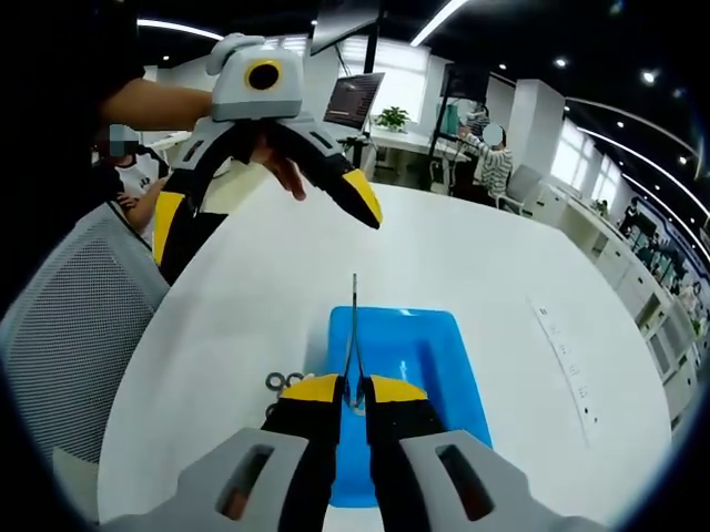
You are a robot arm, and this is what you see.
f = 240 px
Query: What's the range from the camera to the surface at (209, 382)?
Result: 176 mm
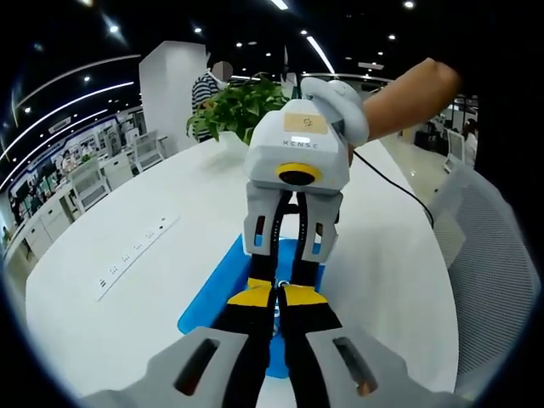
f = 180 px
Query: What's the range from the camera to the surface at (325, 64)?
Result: 3988 mm
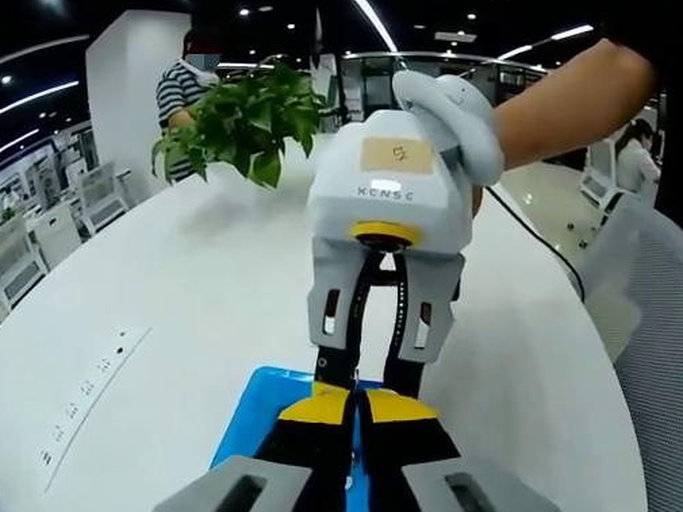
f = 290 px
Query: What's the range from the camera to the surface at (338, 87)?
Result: 1700 mm
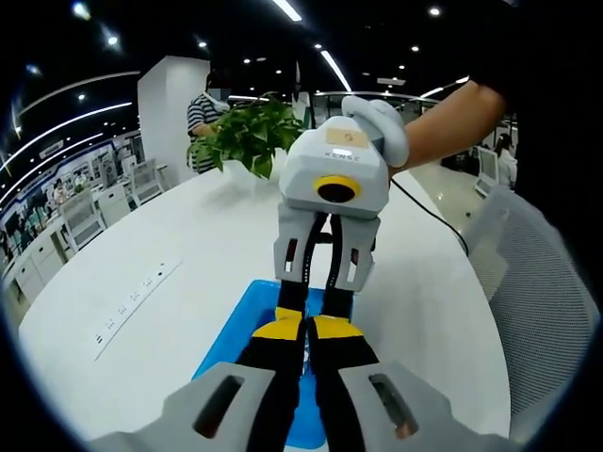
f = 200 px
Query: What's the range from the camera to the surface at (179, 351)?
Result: 183 mm
